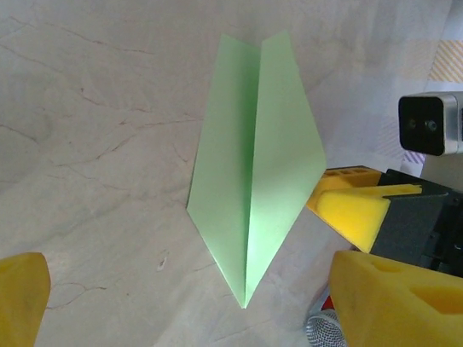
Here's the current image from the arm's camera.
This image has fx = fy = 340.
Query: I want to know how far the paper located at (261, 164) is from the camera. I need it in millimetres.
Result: 214 millimetres.
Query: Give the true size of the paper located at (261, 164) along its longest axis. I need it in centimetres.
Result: 19.6 centimetres.
